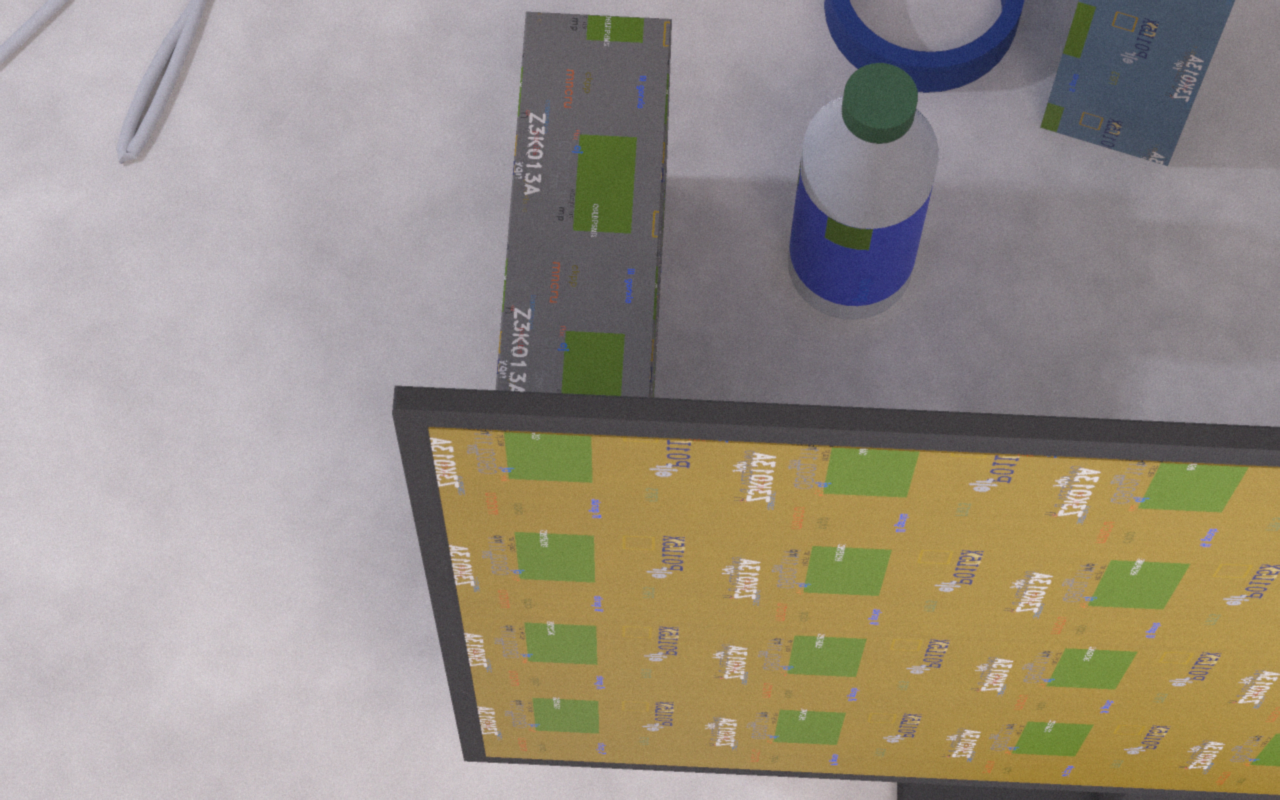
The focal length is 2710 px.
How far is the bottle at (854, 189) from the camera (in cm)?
114.1
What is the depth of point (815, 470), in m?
0.723
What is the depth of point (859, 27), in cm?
125.5
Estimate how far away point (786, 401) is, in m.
1.209
